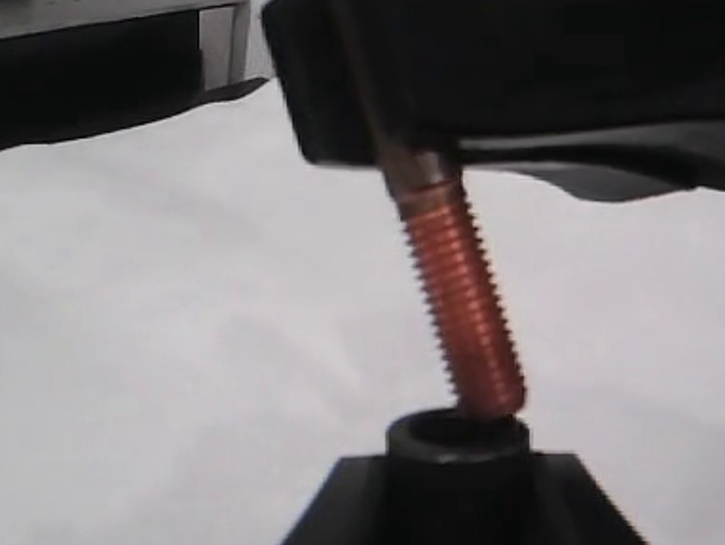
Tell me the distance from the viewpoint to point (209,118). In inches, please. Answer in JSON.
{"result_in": 28}
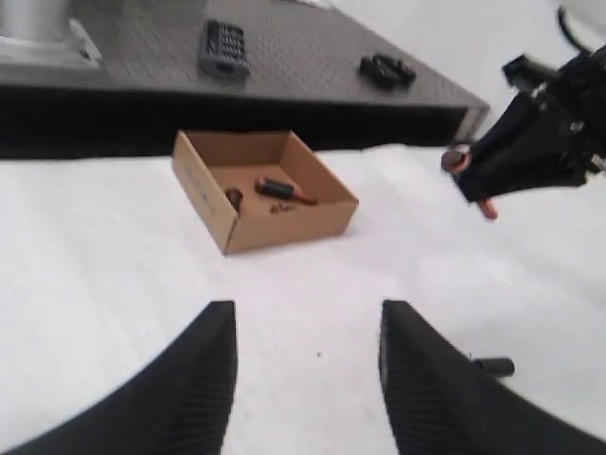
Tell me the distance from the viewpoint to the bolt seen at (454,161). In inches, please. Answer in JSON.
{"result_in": 12}
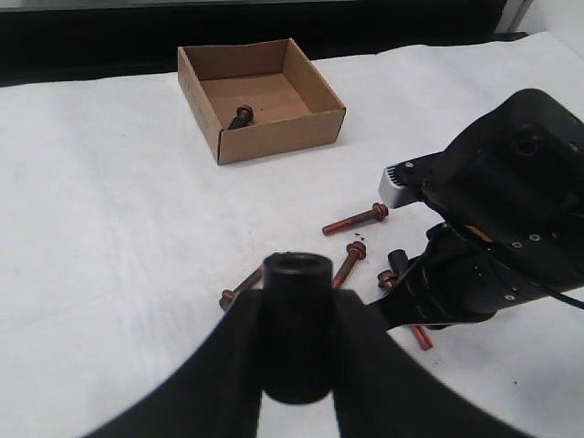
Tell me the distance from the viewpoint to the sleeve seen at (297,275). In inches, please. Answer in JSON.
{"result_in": 4}
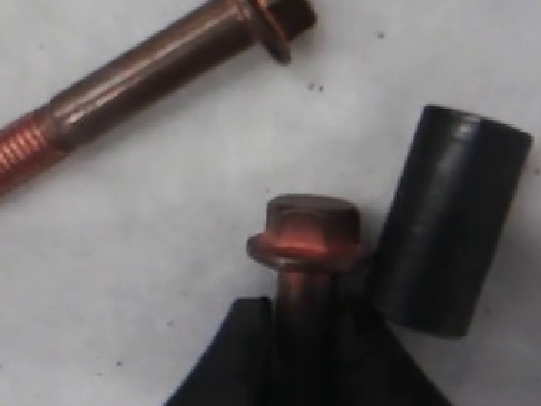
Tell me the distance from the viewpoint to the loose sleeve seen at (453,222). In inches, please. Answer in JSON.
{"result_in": 4}
